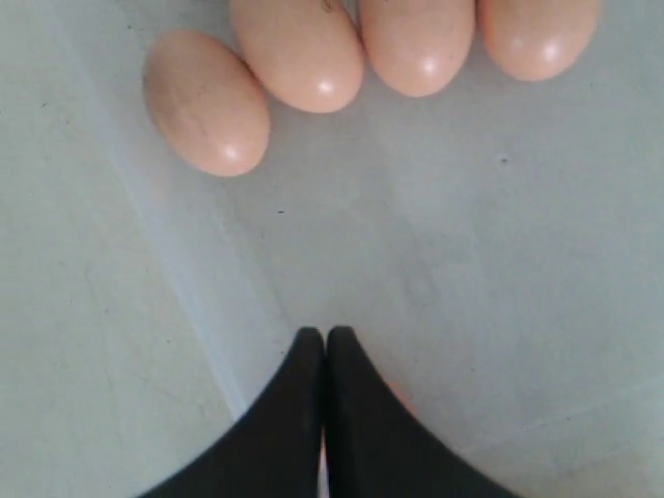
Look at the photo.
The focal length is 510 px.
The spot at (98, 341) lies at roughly 23.9 cm from the camera.
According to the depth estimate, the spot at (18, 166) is 23.1 cm from the camera.
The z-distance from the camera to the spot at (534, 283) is 22.5 cm.
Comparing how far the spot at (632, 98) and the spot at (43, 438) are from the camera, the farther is the spot at (43, 438).
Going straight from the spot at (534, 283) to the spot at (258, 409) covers 17.5 cm.
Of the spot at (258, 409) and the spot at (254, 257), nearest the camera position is the spot at (258, 409).
